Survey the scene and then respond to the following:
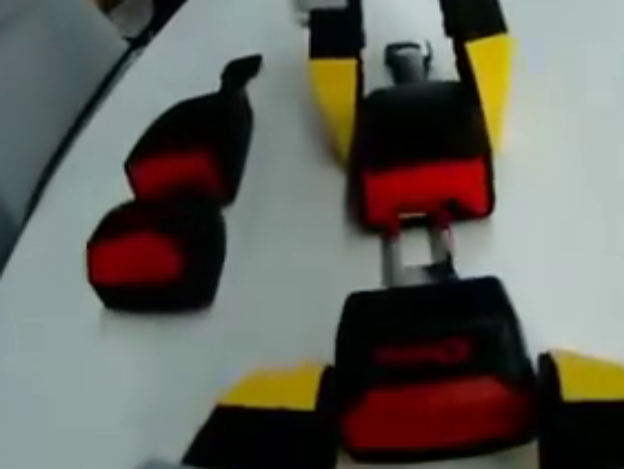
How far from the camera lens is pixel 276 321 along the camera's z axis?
161 mm

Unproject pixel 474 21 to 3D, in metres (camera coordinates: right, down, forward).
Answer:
(0.063, -0.085, 0.165)

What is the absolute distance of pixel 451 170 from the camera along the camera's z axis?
150 mm

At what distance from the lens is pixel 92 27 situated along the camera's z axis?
0.369 metres

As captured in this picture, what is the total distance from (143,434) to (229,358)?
0.042 metres

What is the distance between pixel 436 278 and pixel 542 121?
0.105m

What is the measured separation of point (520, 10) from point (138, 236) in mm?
300

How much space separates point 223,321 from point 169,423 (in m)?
0.043

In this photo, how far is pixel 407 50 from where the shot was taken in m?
0.266

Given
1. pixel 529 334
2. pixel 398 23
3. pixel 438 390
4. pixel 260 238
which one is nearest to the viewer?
pixel 438 390

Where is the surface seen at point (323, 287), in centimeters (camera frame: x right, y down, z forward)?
(0.4, 1.9, 16.5)

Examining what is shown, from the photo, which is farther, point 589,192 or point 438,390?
point 589,192

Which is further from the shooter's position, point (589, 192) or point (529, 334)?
point (589, 192)

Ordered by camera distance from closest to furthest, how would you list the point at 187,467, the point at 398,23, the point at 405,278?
the point at 187,467
the point at 405,278
the point at 398,23

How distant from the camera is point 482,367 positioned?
0.325ft

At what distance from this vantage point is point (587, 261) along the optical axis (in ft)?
0.460

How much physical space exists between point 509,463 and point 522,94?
0.603 ft

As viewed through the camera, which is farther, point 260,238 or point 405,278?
point 260,238

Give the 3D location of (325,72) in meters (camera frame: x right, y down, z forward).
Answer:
(0.004, -0.066, 0.184)

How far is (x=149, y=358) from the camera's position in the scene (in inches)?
6.37

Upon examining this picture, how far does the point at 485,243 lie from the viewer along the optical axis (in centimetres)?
15.9

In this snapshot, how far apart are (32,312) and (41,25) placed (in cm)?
25.5

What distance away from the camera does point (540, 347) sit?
0.414 ft
